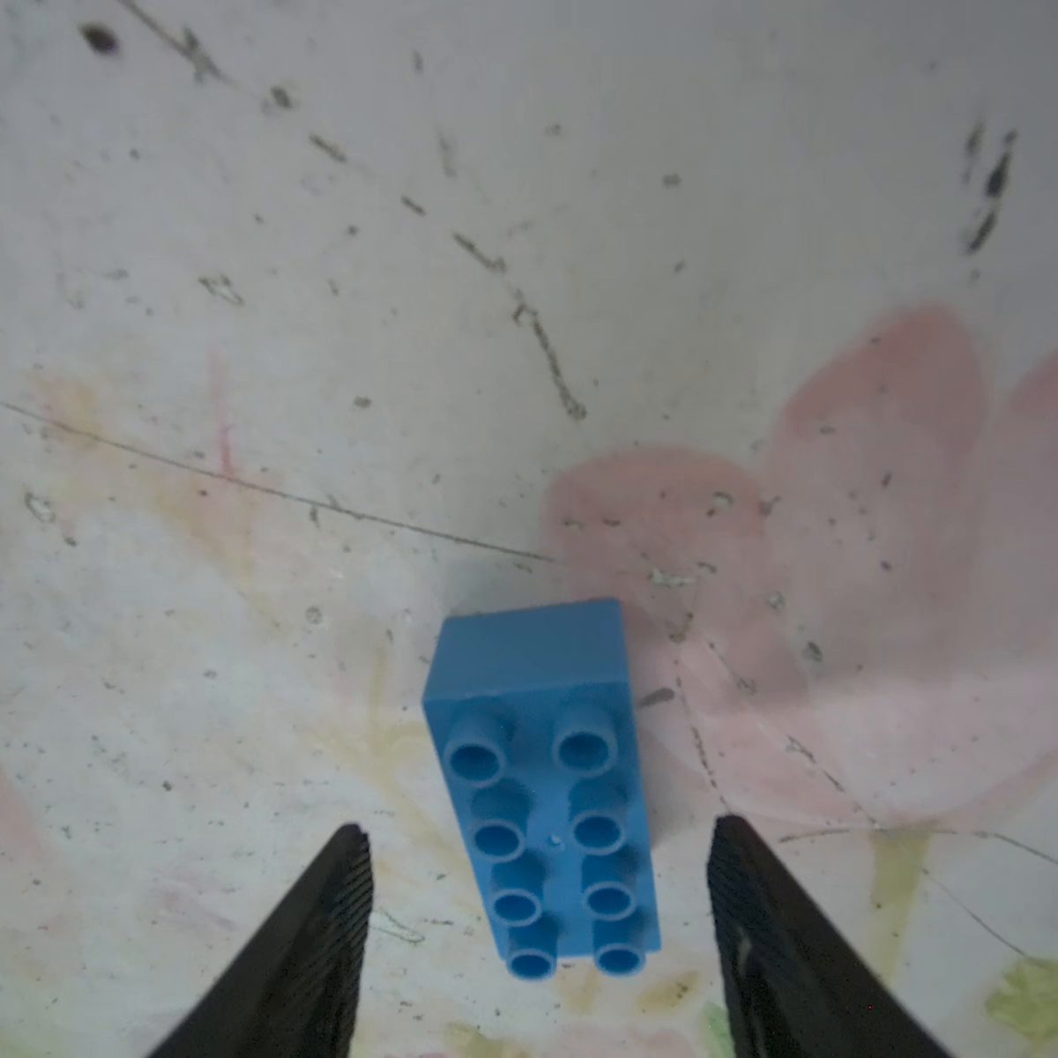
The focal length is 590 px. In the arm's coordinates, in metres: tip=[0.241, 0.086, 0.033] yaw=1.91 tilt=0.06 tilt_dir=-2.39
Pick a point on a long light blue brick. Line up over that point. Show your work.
Long light blue brick: at (546, 787)
Where the gripper would land: (539, 838)
Gap right in the picture ~ 0.000 m
Gap up in the picture ~ 0.010 m
Picture right, in the arm's axes = (cos(yaw), sin(yaw)) = (cos(1.91), sin(1.91)) = (-0.333, 0.943)
Picture up, in the arm's axes = (-sin(yaw), cos(yaw)) = (-0.943, -0.333)
Move = gap right * picture right + gap up * picture up = 0.000 * (-0.333, 0.943) + 0.010 * (-0.943, -0.333) = (-0.009, -0.003) m
Target = tip + move = (0.241, 0.086) + (-0.009, -0.003) = (0.232, 0.083) m
Length of the move = sqrt((-0.009)**2 + (-0.003)**2) = 0.009 m
Lined up to begin with (within 0.02 m)? 0.009 < 0.02, so yes
